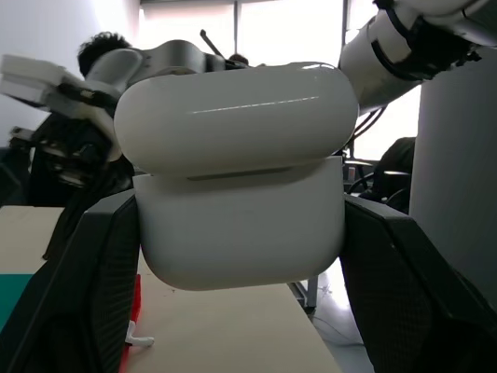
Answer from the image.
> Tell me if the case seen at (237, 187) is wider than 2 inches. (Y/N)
N
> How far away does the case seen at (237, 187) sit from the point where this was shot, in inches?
about 3.3 inches
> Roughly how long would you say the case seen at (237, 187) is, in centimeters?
about 4.9 centimeters
